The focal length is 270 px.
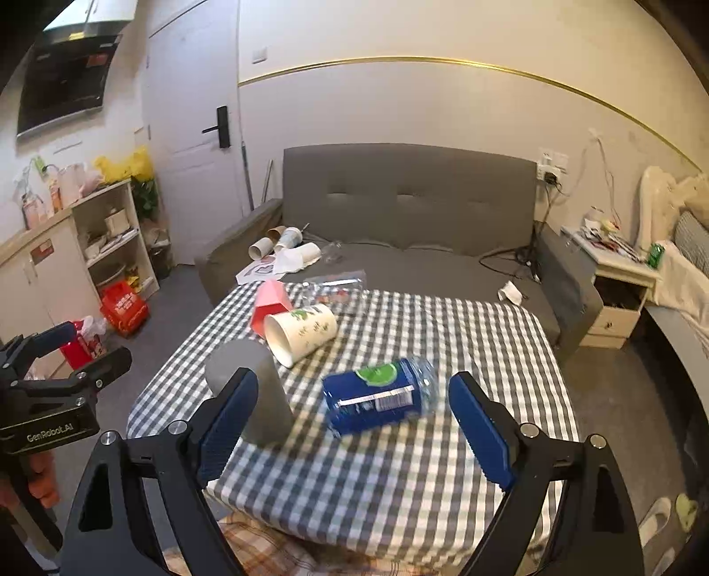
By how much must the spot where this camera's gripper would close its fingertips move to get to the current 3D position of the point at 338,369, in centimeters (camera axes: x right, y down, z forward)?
(-2.2, 5.7, 21.8)

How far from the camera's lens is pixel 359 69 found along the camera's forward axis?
913 mm

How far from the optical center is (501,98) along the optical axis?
82.3 centimetres

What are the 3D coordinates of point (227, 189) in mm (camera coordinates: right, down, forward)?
(-752, -641, 1409)

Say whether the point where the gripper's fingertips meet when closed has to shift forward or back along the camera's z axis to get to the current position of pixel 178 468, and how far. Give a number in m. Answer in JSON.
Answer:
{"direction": "back", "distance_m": 0.078}

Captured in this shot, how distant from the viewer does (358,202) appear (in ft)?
3.762

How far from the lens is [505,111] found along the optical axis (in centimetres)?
85.3

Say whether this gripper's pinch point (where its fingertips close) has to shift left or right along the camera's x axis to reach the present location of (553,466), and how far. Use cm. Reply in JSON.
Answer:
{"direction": "right", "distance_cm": 5.3}

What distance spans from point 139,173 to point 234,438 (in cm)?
201.5

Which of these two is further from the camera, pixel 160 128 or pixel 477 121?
pixel 160 128

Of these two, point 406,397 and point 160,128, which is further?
point 160,128

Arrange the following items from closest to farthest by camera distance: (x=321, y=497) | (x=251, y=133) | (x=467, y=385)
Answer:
(x=467, y=385)
(x=321, y=497)
(x=251, y=133)

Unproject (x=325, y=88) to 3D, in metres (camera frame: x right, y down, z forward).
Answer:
(-0.135, -0.974, 0.993)

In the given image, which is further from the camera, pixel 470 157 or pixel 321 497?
pixel 470 157

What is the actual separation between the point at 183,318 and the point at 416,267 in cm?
123.2

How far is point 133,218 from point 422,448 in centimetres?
195.6

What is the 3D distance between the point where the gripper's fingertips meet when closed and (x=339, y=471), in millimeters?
169

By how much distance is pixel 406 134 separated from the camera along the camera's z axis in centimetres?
104.4

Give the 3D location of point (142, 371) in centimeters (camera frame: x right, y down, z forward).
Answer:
(-99.3, 34.2, 96.1)

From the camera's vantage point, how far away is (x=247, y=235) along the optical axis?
42.11 inches

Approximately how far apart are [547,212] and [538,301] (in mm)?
425

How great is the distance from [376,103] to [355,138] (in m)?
0.200

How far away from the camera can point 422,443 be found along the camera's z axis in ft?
0.828

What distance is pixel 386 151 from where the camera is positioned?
1.034 metres

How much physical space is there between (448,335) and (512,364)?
10.7cm

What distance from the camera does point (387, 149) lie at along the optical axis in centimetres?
103.0

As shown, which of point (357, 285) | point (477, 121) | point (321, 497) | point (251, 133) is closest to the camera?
point (321, 497)
